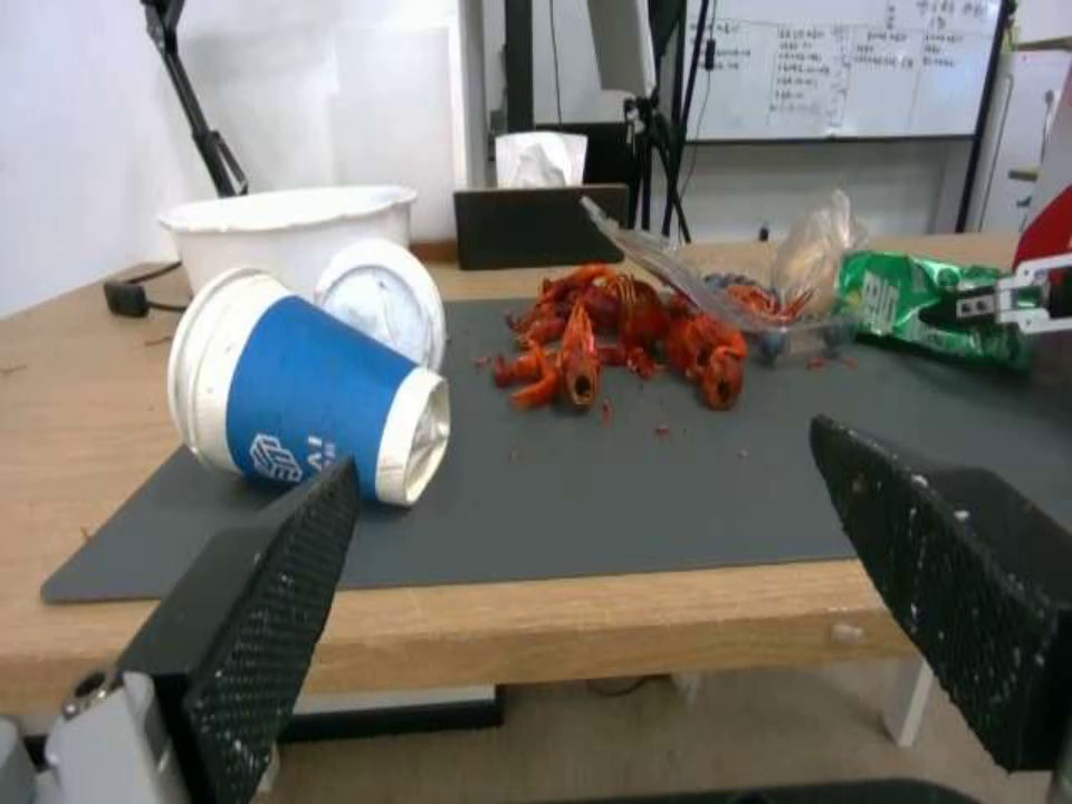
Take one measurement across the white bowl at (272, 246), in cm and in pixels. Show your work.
True span ≈ 18.8 cm
Edges: (179, 255), (409, 234)
Span in the image = √((409 - 179)² + (255 - 234)²) = 231 px
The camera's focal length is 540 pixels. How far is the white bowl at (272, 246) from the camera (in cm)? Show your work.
Distance = focal length × true span / span in the image = 540 × 18.8 / 231 = 43.9 cm
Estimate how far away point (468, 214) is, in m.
0.698
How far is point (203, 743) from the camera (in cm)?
6.7
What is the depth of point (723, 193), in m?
2.734
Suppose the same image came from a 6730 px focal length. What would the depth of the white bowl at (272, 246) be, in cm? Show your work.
Distance = focal length × true span / span in the image = 6730 × 18.8 / 231 = 547.7 cm
